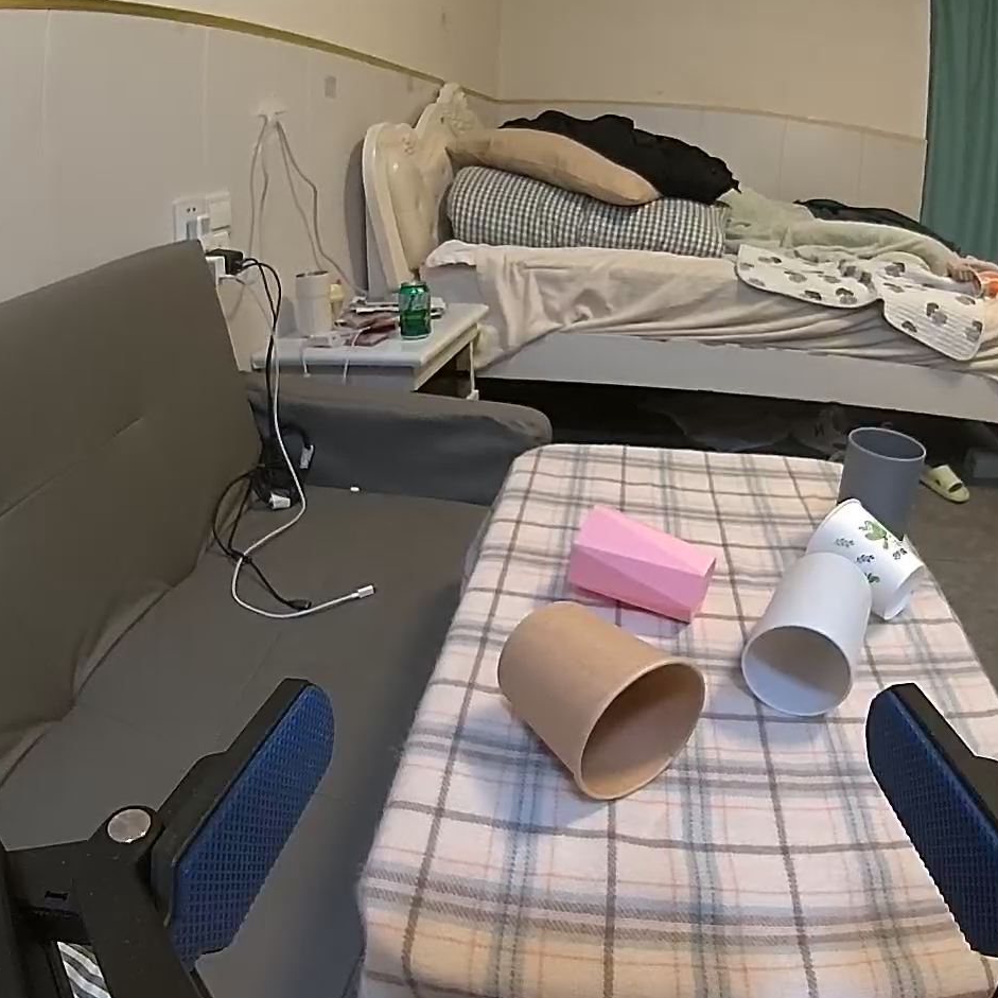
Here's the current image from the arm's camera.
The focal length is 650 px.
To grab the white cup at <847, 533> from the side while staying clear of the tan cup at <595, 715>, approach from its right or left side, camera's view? right
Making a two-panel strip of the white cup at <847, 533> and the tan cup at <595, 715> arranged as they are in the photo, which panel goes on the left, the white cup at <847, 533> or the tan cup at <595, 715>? the tan cup
